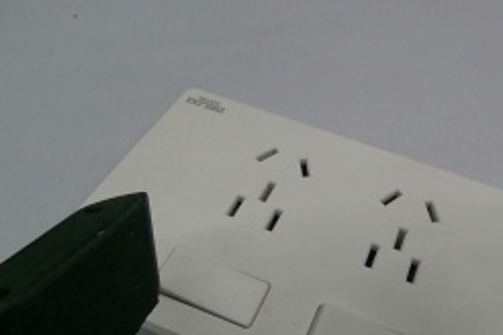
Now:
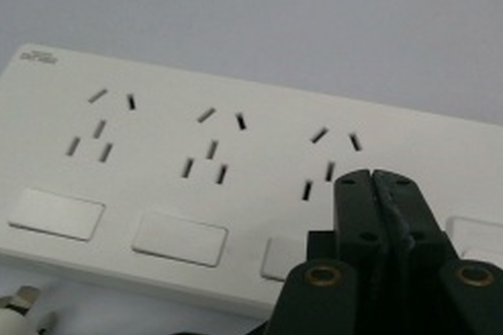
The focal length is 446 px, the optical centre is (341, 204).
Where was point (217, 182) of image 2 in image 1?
[407, 280]
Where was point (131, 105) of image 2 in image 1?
[304, 171]
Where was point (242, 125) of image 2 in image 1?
[433, 216]
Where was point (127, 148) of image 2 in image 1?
[299, 219]
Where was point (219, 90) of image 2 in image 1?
[405, 173]
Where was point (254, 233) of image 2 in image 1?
out of view
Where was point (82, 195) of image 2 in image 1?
[243, 266]
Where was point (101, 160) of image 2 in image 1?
[267, 228]
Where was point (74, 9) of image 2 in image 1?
[227, 66]
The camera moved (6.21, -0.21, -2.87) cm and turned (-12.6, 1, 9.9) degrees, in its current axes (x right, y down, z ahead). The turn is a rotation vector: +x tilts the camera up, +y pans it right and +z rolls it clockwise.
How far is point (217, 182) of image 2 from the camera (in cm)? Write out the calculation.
Match in image 1: (407, 280)
Lens distortion: small
Corrected for the turn = (407, 280) rotated by (12.6, -1, -9.9) degrees = (402, 170)
Disparity in x = 402 - 217 = 185 px
Pixels from centre = 402 - 341 = 61 px
Depth = (focal length * move right - pixels from centre * move ahead) / disparity = (446 * 6.21 - 61 * (-2.87)) / 185 = (2769.66 - (-175.07)) / 185 = 2944.73 / 185 = 15.9 cm
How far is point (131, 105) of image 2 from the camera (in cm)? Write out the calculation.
Match in image 1: (304, 171)
Lens distortion: small
Corrected for the turn = (304, 171) rotated by (12.6, -1, -9.9) degrees = (280, 77)
Disparity in x = 280 - 131 = 149 px
Pixels from centre = 280 - 341 = -61 px
Depth = (focal length * move right - pixels from centre * move ahead) / disparity = (446 * 6.21 - (-61) * (-2.87)) / 149 = (2769.66 - 175.07) / 149 = 2594.59 / 149 = 17.4 cm
